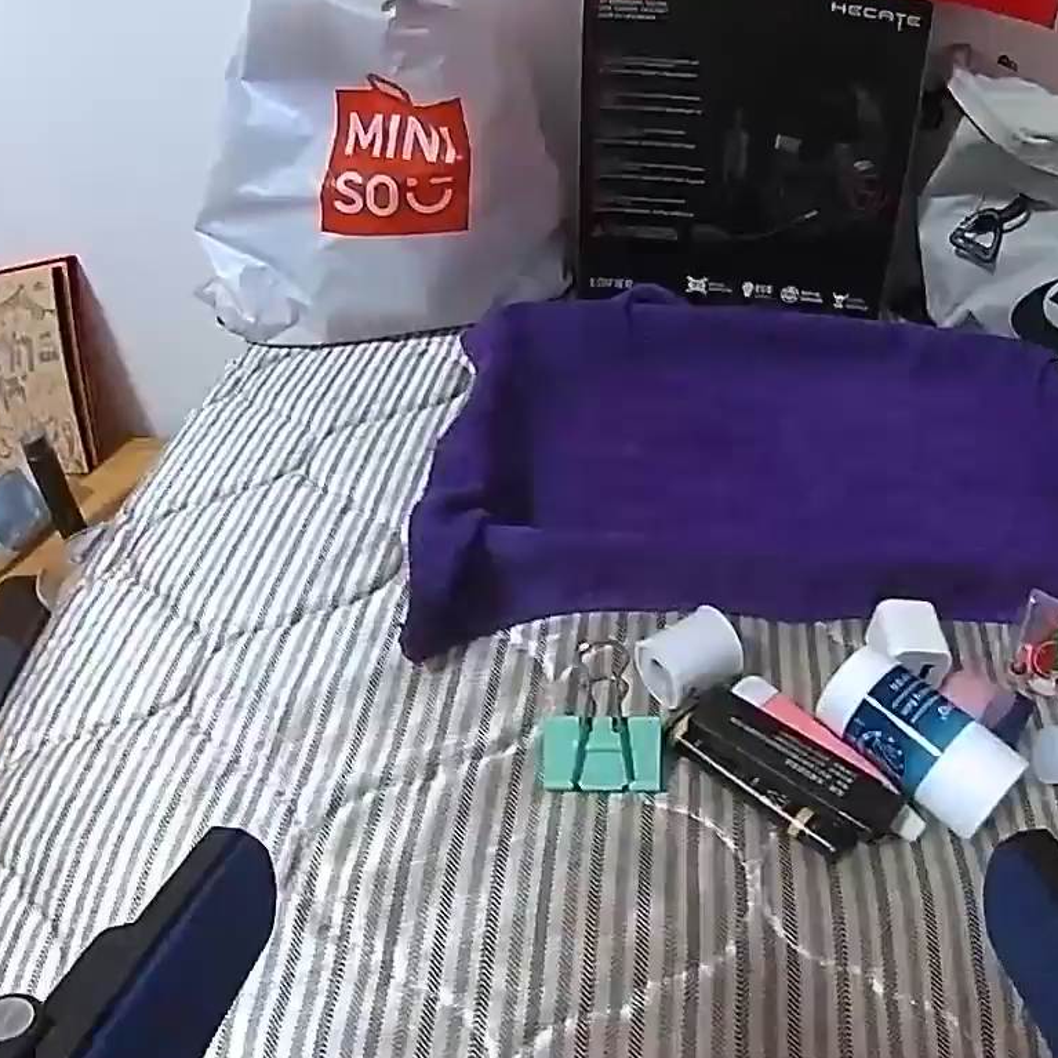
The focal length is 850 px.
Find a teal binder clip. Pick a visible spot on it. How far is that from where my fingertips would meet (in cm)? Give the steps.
Where the fingertips would meet: pixel (631, 815), depth ≈ 13.1 cm
Teal binder clip: pixel (586, 753), depth ≈ 29.2 cm
Ahead = object depth - fingertip depth = 29.2 - 13.1 = 16.1 cm
Right of the fingertips ≈ -1.6 cm
Down from the fingertips ≈ 2.1 cm
Total distance = √(ahead² + right² + down²) = √(16.1² + (-1.6)² + 2.1²) = 16.3 cm
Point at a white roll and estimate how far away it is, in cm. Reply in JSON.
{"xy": [694, 654], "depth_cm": 30.6}
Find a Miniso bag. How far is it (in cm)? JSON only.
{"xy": [386, 186], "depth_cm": 41.2}
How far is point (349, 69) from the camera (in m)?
0.37
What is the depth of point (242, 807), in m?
0.28
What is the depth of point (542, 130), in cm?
48.9
